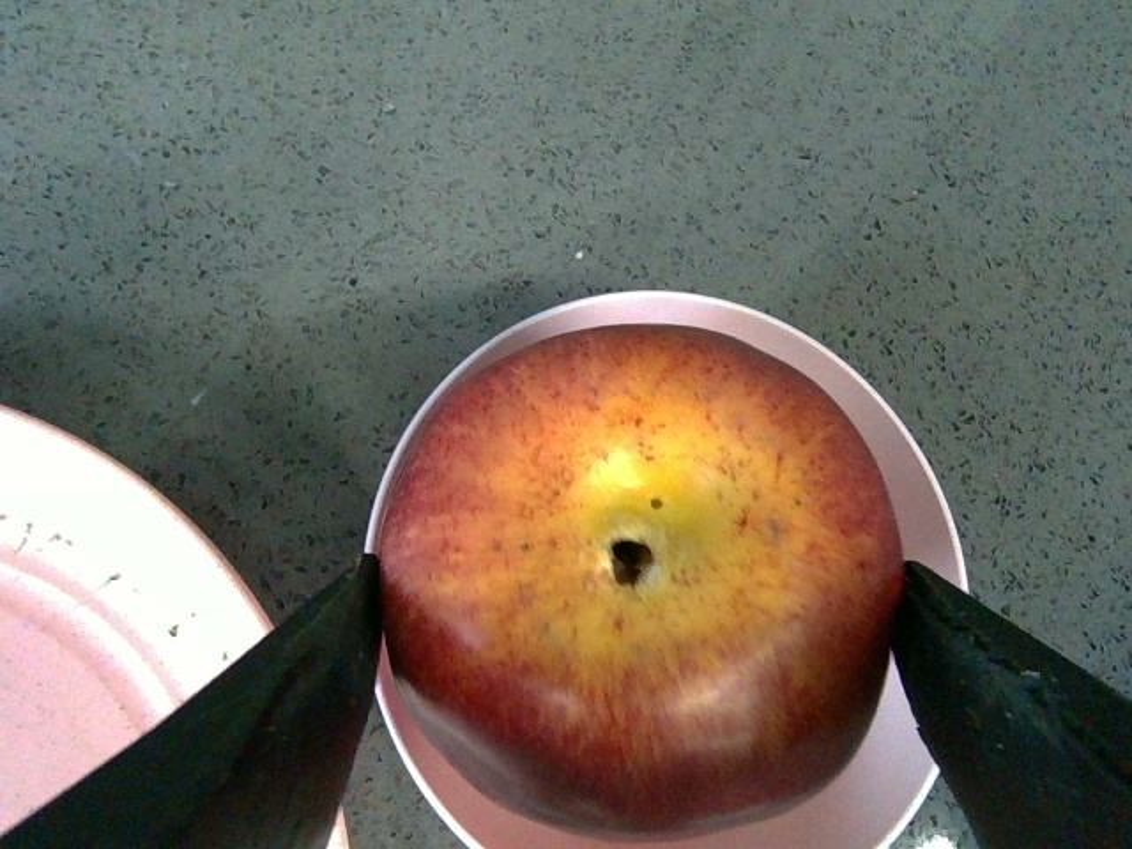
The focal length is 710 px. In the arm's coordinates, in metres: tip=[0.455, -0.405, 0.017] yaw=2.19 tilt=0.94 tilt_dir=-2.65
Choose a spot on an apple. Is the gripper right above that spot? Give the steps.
Apple: at (639, 543)
Where the gripper would land: (626, 583)
Offset right in the image ≈ -0.003 m
Offset up in the image ≈ 0.001 m
Image right, in the arm's axes = (cos(yaw), sin(yaw)) = (cos(2.19), sin(2.19)) = (-0.580, 0.814)
Image up, in the arm's axes = (-sin(yaw), cos(yaw)) = (-0.814, -0.580)
Move = offset right × image right + offset up × image up = -0.003 × (-0.580, 0.814) + 0.001 × (-0.814, -0.580) = (0.001, -0.003) m
Target = tip + move = (0.455, -0.405) + (0.001, -0.003) = (0.456, -0.408) m
Length of the move = √(0.001² + (-0.003)²) = 0.003 m
Lined up (within 0.02 m)? 0.003 < 0.02, so yes
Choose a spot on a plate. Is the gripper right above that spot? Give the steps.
Plate: at (128, 611)
Where the gripper would land: (626, 583)
Offset right in the image ≈ -0.091 m
Offset up in the image ≈ 0.003 m
Image right, in the arm's axes = (cos(yaw), sin(yaw)) = (cos(2.19), sin(2.19)) = (-0.580, 0.814)
Image up, in the arm's axes = (-sin(yaw), cos(yaw)) = (-0.814, -0.580)
Move = offset right × image right + offset up × image up = -0.091 × (-0.580, 0.814) + 0.003 × (-0.814, -0.580) = (0.050, -0.076) m
Target = tip + move = (0.455, -0.405) + (0.050, -0.076) = (0.505, -0.481) m
Length of the move = √(0.050² + (-0.076)²) = 0.091 m
Lined up (within 0.02 m)? 0.091 ≥ 0.02, so no
